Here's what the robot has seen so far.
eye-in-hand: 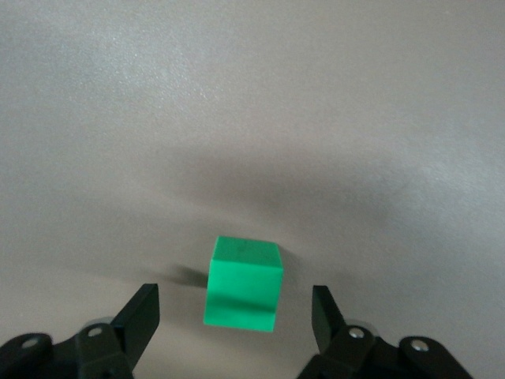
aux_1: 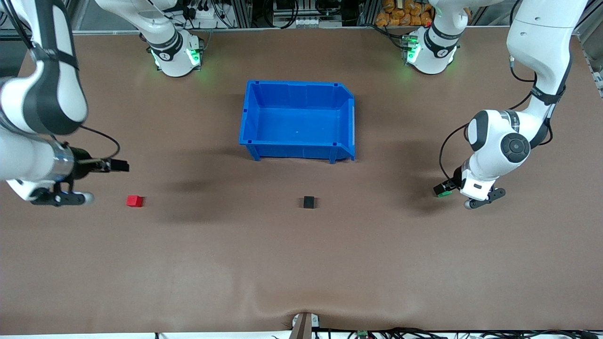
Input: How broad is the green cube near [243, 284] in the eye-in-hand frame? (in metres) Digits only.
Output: 0.033
